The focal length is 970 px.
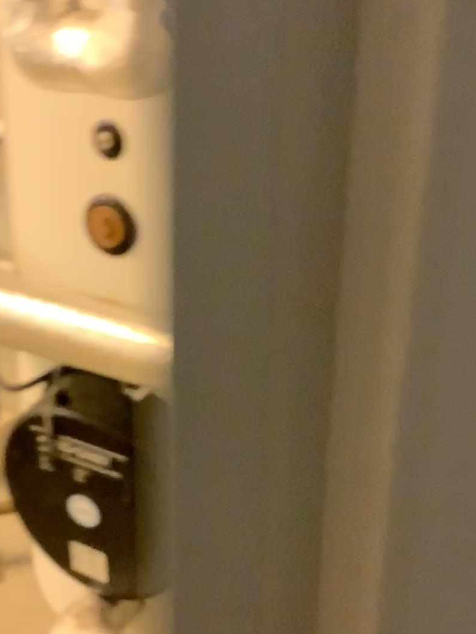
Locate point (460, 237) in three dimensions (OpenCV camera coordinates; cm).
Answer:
(3, -1, 12)

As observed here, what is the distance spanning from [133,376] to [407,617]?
1.28 meters

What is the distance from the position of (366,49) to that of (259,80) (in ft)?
0.05

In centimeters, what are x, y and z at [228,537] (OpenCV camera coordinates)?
(0, 4, 18)

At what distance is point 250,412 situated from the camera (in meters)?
0.17

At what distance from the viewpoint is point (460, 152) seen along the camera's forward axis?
12cm

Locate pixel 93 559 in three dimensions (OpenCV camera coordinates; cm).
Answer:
(-26, 44, 173)

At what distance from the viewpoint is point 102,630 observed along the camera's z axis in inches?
68.0

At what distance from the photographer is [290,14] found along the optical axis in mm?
135

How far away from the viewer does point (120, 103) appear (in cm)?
147

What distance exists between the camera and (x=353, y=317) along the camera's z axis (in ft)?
0.48

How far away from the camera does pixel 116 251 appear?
1.56 metres

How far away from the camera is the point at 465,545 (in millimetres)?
133

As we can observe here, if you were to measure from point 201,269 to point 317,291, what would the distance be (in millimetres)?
22

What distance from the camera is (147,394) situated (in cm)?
157
